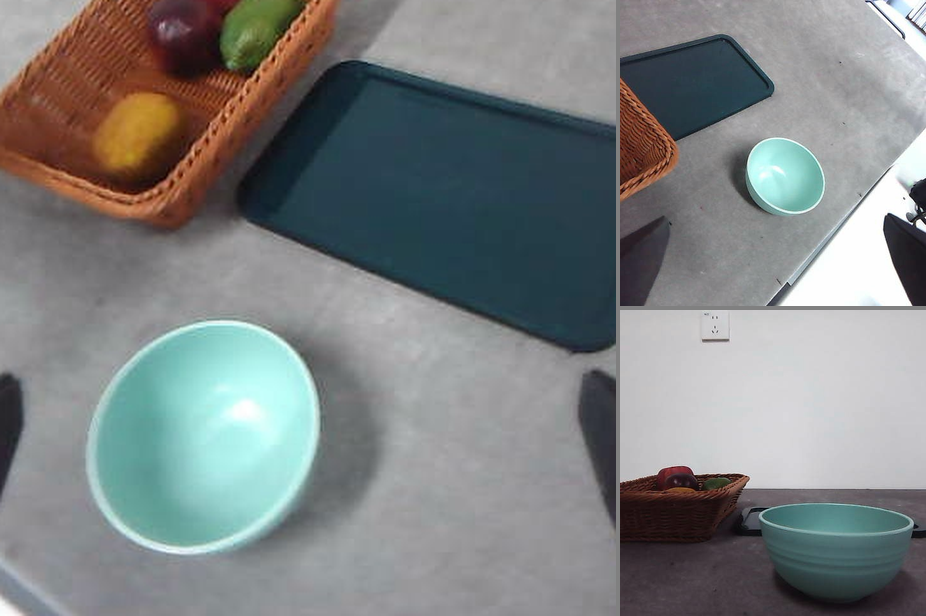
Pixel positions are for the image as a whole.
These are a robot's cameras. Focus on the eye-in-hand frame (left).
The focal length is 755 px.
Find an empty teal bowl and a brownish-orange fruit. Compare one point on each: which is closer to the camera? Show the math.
Empty teal bowl: at (203, 436), depth ≈ 43.0 cm
Brownish-orange fruit: at (141, 135), depth ≈ 50.2 cm
Depths: 43.0 < 50.2
Closer: empty teal bowl
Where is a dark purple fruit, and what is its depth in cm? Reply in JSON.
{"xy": [181, 31], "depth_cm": 56.7}
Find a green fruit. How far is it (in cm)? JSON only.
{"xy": [259, 24], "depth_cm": 55.5}
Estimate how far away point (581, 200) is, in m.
0.47
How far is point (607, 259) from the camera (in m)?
0.45
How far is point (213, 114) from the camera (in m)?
0.57
